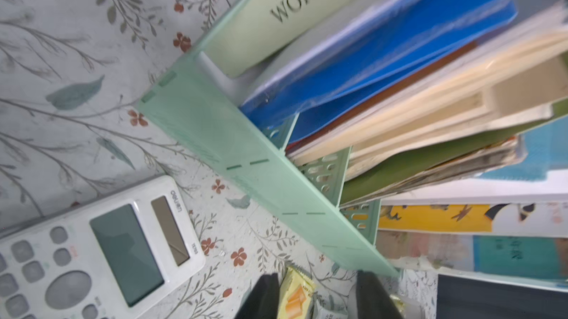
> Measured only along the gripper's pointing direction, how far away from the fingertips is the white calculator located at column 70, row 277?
28 mm.
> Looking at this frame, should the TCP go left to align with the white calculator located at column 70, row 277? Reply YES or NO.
YES.
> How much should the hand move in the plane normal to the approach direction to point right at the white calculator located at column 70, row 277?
140 mm left, 35 mm down.
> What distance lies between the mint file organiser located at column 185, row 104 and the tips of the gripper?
133 mm.
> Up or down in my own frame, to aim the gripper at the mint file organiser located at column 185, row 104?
Up.
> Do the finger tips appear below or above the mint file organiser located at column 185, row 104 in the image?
Below.
